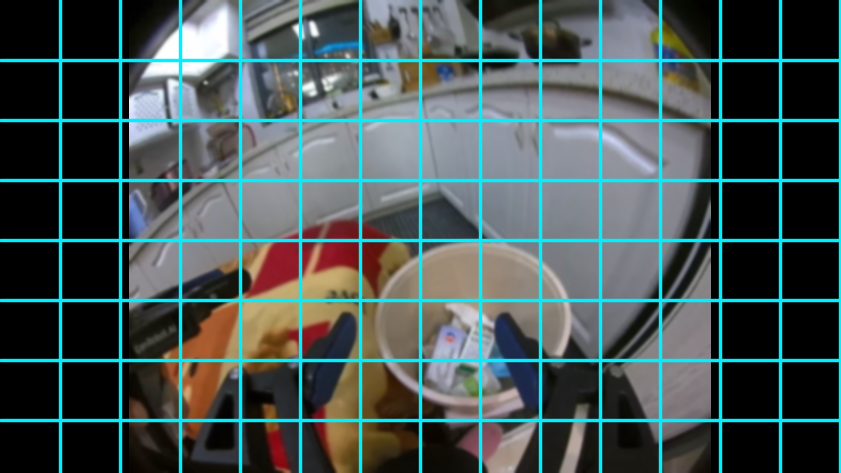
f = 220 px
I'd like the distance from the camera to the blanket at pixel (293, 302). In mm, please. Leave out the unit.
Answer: 249
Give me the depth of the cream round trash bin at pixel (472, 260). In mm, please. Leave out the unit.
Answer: 389
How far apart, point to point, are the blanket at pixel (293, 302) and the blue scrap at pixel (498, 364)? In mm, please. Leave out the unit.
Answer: 359
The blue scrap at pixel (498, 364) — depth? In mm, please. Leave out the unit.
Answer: 371
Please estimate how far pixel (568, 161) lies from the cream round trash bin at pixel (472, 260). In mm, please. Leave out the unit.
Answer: 333
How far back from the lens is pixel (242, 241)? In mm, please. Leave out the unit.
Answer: 1146
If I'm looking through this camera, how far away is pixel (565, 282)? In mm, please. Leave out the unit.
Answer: 553
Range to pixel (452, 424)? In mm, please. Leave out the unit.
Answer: 370
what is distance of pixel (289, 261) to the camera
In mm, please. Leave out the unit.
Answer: 325
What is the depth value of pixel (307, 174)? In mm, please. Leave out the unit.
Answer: 1171
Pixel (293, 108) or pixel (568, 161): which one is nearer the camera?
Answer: pixel (568, 161)
